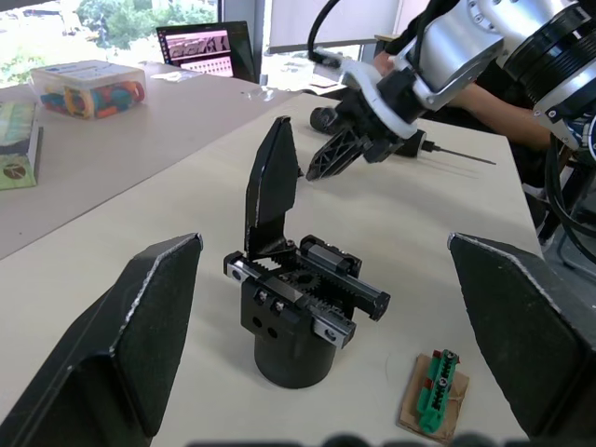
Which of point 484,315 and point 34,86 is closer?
point 484,315

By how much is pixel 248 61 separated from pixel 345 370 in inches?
38.73

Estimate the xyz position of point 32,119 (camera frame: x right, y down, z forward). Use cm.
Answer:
(-28.7, -11.0, 39.6)

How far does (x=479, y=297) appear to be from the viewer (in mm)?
84

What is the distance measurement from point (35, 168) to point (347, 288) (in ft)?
1.139

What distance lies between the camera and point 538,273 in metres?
0.071

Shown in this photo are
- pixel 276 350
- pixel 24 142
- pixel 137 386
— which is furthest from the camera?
pixel 24 142

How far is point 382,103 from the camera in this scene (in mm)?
284

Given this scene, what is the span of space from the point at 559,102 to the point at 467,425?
213 millimetres

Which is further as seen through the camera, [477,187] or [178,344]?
[477,187]

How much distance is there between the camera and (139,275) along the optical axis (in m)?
0.072

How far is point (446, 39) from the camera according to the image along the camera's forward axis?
0.844ft

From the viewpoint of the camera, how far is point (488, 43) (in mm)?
249

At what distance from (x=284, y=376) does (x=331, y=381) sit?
2.9 cm

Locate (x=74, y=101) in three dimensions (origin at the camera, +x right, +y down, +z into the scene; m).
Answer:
(-0.292, -0.157, 0.479)

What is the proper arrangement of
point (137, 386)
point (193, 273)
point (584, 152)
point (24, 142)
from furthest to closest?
point (24, 142) > point (584, 152) > point (193, 273) > point (137, 386)

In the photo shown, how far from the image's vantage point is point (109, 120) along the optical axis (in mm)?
504

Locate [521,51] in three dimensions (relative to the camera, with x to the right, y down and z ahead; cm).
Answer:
(15.2, -11.5, 24.6)

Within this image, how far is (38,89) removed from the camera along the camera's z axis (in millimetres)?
496

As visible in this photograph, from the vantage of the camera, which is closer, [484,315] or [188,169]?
[484,315]

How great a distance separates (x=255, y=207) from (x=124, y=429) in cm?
11.6

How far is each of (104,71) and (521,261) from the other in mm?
567

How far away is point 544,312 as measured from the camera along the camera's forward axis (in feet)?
0.214
